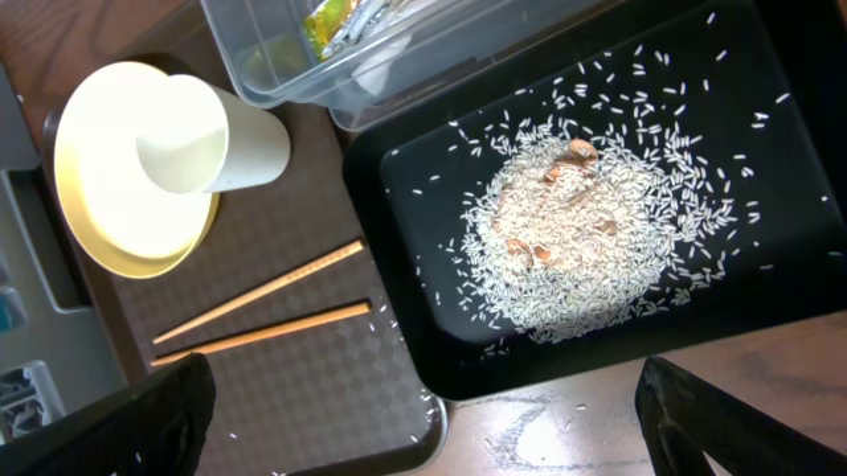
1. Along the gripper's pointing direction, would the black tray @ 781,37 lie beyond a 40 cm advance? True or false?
False
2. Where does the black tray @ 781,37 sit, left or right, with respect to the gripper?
Pretty sure it's right.
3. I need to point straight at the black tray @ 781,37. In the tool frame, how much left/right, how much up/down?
It's 19.7 cm to the right and 7.3 cm up in the gripper's frame.
